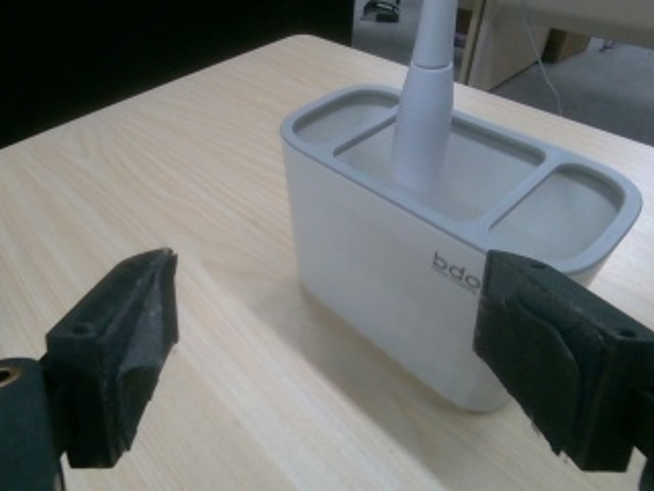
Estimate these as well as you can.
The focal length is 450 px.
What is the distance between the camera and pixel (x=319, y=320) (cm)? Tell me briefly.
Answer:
The range from the camera to pixel (x=319, y=320) is 27.5 cm.
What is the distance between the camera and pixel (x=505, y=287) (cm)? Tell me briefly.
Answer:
The range from the camera to pixel (x=505, y=287) is 9.1 cm.
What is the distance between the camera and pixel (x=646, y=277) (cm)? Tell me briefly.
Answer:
The range from the camera to pixel (x=646, y=277) is 30.5 cm.
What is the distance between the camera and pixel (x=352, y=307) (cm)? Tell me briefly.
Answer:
The range from the camera to pixel (x=352, y=307) is 25.3 cm.
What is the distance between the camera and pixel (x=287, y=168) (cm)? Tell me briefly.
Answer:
The range from the camera to pixel (x=287, y=168) is 22.3 cm.
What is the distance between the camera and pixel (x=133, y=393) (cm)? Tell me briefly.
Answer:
The range from the camera to pixel (x=133, y=393) is 7.1 cm.
